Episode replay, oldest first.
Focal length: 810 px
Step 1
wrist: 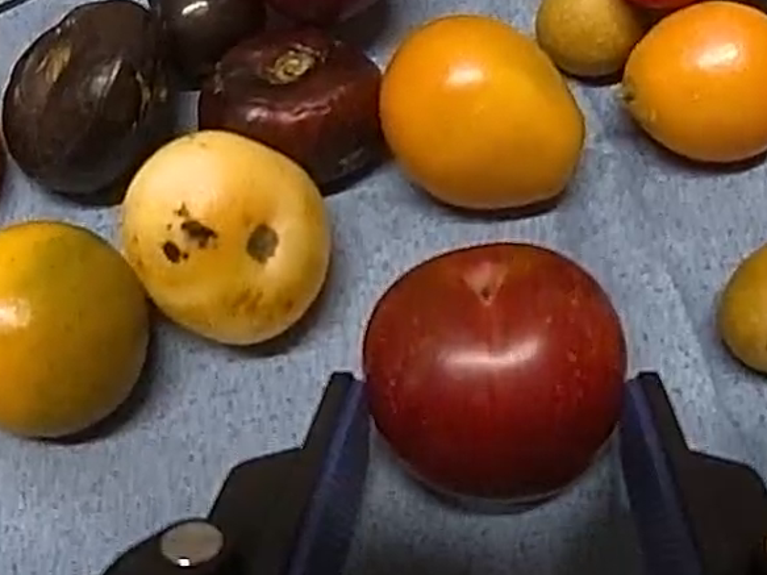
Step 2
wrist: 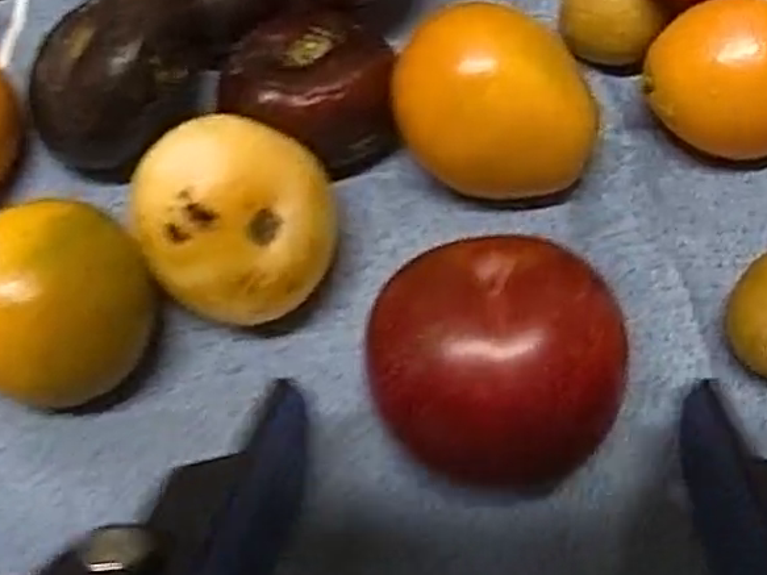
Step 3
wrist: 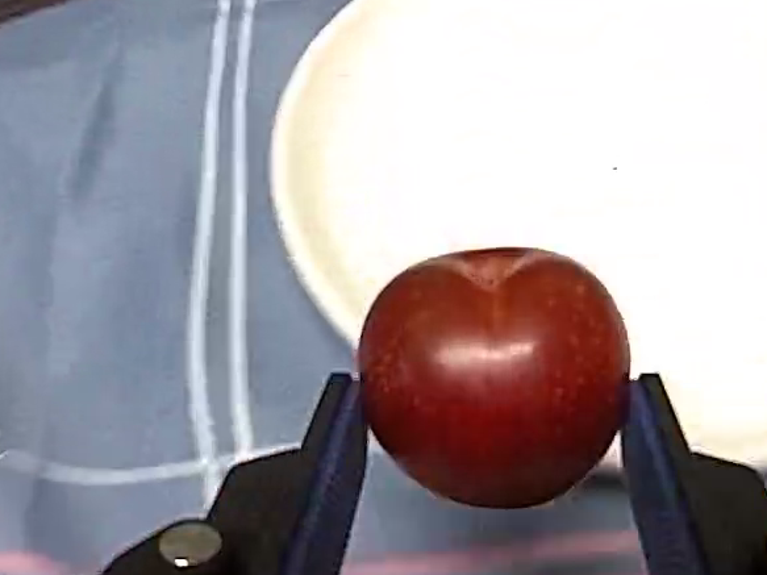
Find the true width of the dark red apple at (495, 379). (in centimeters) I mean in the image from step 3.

3.9 centimetres

